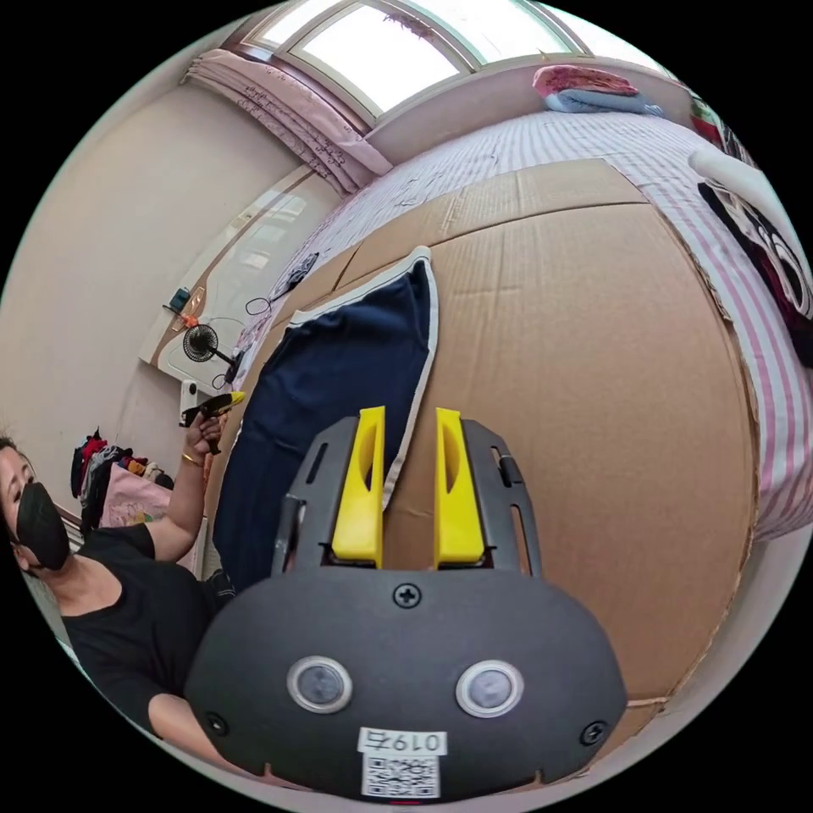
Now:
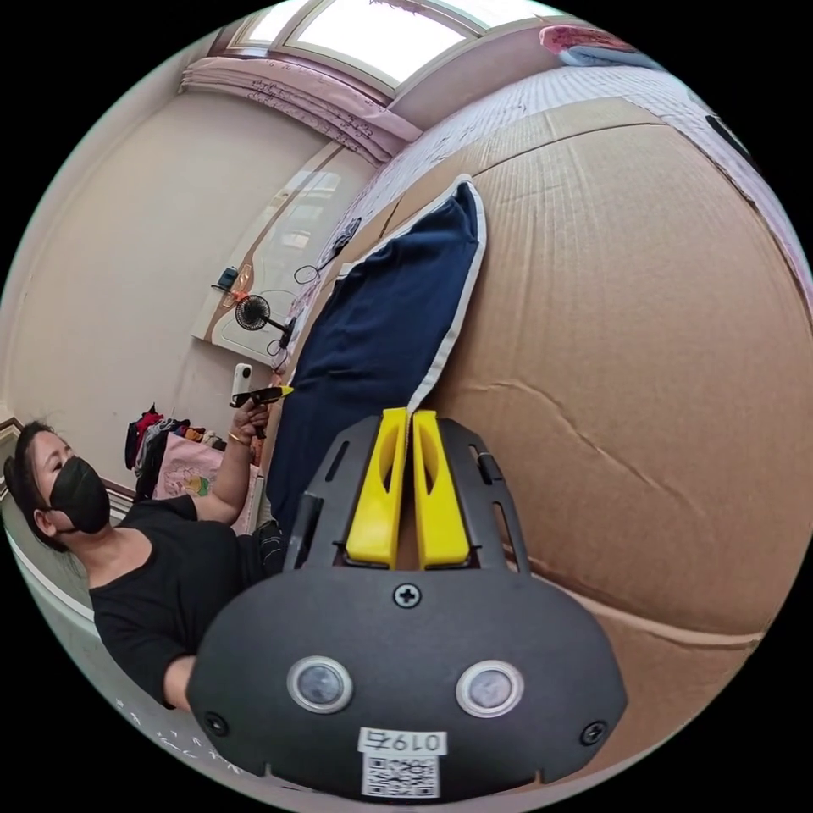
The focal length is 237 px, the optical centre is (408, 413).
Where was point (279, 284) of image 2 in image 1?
[230, 311]
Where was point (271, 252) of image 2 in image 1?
[227, 274]
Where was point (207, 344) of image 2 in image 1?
[153, 369]
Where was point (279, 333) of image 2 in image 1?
[226, 366]
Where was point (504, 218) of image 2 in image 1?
[454, 313]
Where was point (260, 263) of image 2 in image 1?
[213, 287]
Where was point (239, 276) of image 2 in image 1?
[191, 299]
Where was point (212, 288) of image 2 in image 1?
[163, 308]
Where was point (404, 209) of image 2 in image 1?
[360, 263]
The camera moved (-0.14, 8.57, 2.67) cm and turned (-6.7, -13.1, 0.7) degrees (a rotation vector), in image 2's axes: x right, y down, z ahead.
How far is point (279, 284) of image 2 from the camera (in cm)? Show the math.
Same point in image 1: (230, 311)
Lens distortion: too large to triangulate
Depth by eye ~ 151.7 cm
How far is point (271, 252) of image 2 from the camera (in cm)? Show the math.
Same point in image 1: (227, 274)
Lens distortion: too large to triangulate
Depth by eye ~ 147.2 cm
